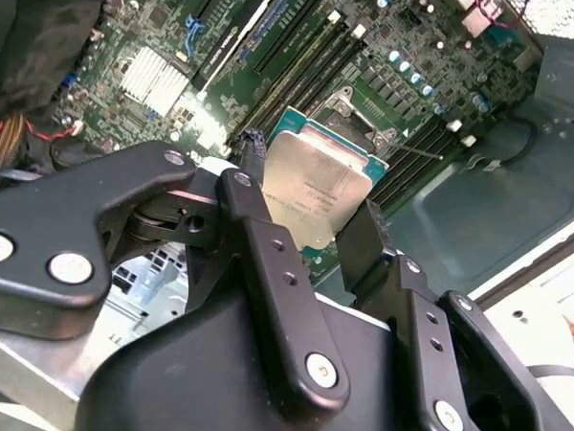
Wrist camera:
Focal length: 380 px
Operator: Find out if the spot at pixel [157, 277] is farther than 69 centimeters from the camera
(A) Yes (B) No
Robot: B
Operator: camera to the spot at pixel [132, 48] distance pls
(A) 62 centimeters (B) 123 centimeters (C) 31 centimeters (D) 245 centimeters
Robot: C
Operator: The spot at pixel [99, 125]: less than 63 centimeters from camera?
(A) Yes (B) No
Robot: A
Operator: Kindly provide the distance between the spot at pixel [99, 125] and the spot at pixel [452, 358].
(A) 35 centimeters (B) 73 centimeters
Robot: A
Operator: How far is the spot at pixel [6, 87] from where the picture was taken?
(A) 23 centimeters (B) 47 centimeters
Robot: A
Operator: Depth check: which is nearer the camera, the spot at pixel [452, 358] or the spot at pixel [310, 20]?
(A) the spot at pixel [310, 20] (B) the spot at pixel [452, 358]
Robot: B
